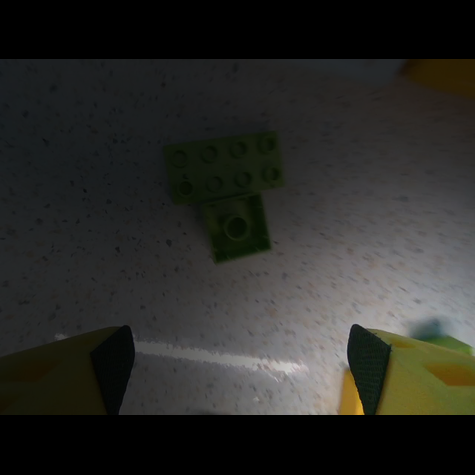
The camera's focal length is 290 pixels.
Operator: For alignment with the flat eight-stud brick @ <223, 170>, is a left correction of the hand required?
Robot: yes
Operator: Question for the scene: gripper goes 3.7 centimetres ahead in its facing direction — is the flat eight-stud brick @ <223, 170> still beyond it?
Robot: yes
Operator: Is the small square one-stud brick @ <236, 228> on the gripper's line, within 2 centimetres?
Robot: yes
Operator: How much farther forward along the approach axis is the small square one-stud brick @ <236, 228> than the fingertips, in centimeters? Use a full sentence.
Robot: Only counting the approach direction, the small square one-stud brick @ <236, 228> is forward of the fingertip plane by 6.9 centimetres.
